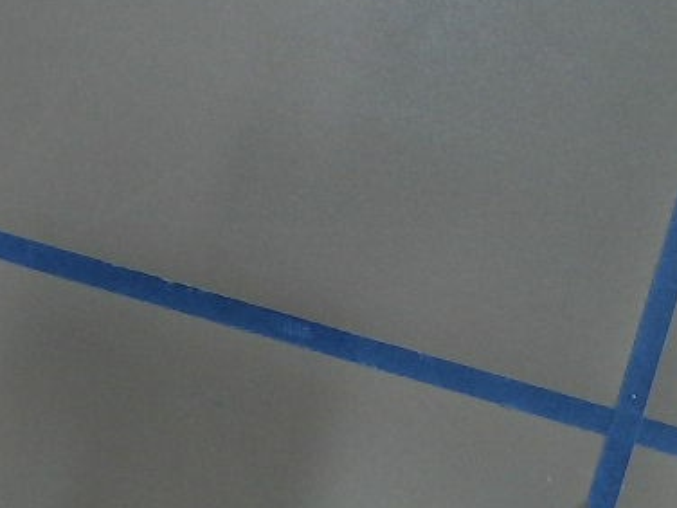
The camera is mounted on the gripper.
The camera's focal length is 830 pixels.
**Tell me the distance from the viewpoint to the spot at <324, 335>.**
Close to 29.5 cm.

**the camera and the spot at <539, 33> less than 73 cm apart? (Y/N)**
Y.

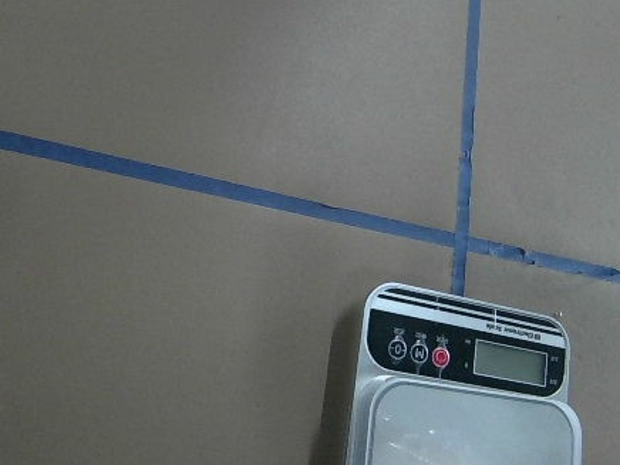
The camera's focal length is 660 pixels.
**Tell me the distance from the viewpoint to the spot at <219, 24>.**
Close to 39.7 cm.

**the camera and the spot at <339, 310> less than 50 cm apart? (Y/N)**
Y.

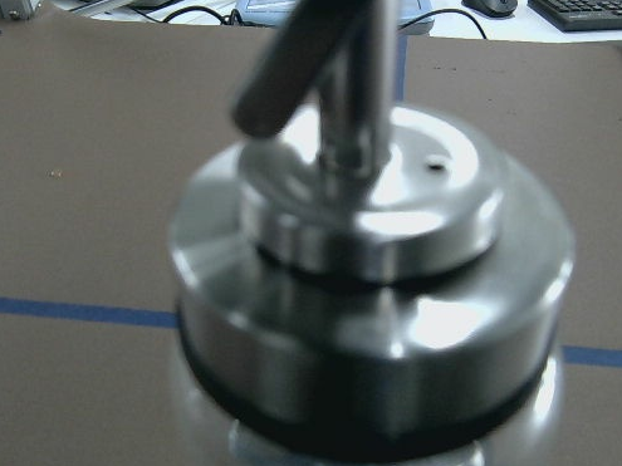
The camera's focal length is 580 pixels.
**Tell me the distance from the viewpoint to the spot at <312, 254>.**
Close to 6.5 cm.

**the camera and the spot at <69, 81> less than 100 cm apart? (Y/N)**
Y.

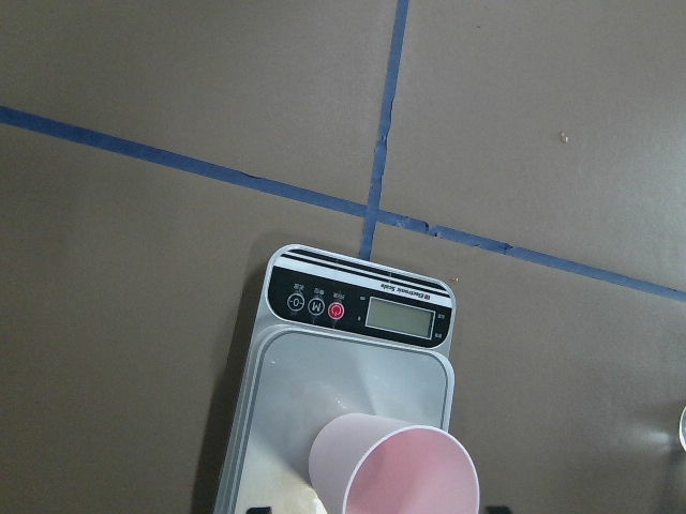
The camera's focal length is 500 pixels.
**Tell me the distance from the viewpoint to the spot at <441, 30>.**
Close to 41.5 cm.

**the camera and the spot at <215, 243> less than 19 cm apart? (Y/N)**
N.

